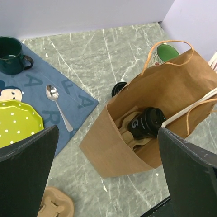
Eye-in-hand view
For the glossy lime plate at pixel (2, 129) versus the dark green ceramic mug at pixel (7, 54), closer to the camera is the glossy lime plate.
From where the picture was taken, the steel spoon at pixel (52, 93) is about 23.0 in away.
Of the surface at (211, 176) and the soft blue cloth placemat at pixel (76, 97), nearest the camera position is the surface at (211, 176).
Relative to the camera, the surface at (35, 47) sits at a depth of 25.9 in.
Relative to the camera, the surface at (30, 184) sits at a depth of 4.1 in.
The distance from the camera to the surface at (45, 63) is 25.0 in.
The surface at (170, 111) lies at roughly 20.9 in from the camera.
